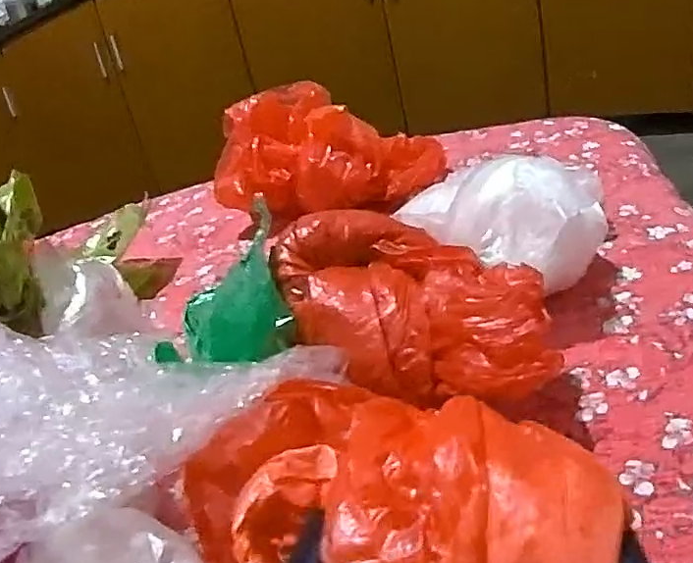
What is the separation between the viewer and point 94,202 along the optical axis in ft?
5.934

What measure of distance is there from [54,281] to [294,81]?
1404mm

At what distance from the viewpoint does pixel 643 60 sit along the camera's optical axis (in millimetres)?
1369

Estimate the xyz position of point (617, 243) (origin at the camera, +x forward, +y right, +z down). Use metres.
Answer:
(0.249, 0.119, -0.019)

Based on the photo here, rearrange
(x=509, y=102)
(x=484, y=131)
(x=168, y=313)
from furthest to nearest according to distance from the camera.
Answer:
(x=509, y=102), (x=484, y=131), (x=168, y=313)

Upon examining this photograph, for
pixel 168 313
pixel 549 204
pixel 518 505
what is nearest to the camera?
pixel 518 505

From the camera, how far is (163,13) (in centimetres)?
146.2

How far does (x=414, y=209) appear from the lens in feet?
0.897

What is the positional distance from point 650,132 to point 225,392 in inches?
66.07

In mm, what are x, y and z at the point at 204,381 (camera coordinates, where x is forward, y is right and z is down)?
(129, -32, 21)

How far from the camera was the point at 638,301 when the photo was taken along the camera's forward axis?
21.5cm

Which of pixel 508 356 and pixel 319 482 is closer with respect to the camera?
pixel 319 482

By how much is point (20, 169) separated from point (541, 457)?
2.048 metres

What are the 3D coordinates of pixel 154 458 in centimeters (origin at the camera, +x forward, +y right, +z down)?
(11.9, -4.1, 3.5)

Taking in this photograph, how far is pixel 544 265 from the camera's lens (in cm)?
19.9

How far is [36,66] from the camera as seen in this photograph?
61.51 inches

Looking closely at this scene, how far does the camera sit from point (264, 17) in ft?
4.758

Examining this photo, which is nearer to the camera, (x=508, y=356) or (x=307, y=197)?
(x=508, y=356)

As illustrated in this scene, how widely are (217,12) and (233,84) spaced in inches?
8.26

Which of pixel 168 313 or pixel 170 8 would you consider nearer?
pixel 168 313

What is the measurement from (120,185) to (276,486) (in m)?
1.830

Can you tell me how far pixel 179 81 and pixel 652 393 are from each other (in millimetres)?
1621

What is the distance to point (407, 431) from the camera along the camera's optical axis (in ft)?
0.379
